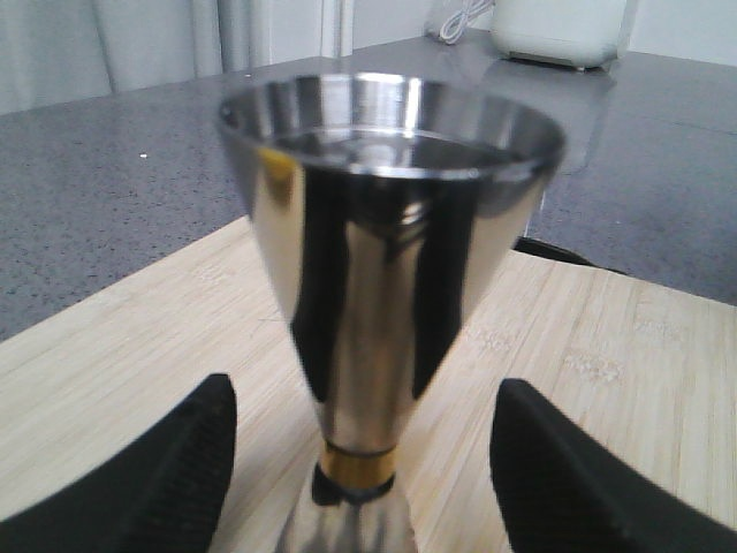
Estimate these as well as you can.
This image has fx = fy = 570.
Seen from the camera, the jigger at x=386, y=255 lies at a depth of 6.9 cm.
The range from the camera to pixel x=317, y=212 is 6.7 cm.
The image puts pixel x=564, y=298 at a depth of 25.8 cm.
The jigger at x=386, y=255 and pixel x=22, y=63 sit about 54.6 cm from each other.
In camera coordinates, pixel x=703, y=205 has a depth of 42.6 cm.
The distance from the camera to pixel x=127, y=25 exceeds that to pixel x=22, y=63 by 8.5 cm.
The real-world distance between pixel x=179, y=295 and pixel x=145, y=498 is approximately 17.5 cm.
